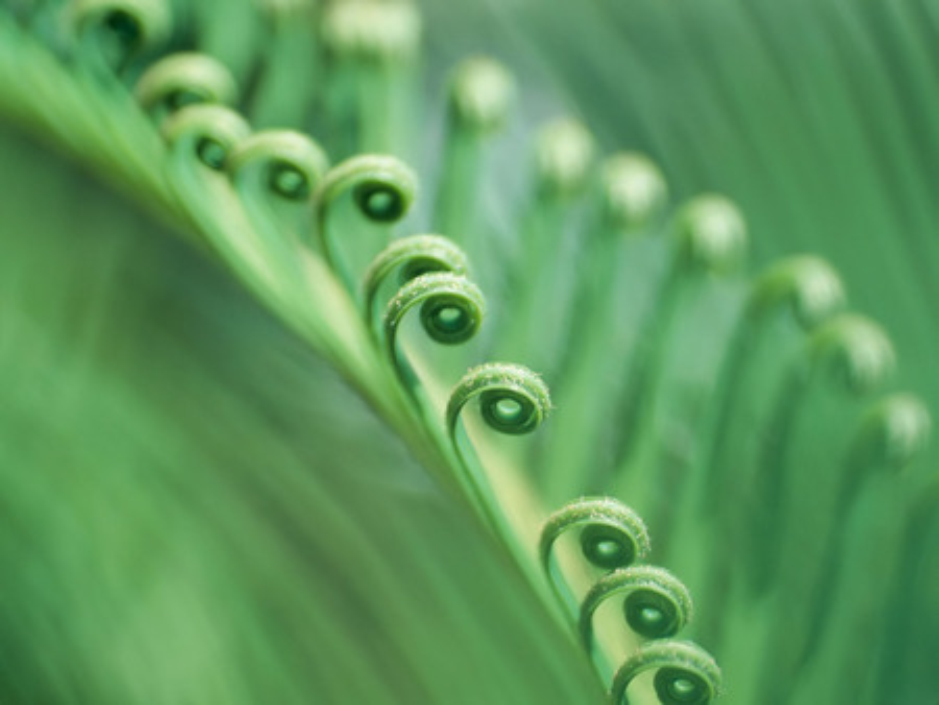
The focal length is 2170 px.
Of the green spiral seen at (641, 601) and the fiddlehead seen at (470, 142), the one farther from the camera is the fiddlehead.
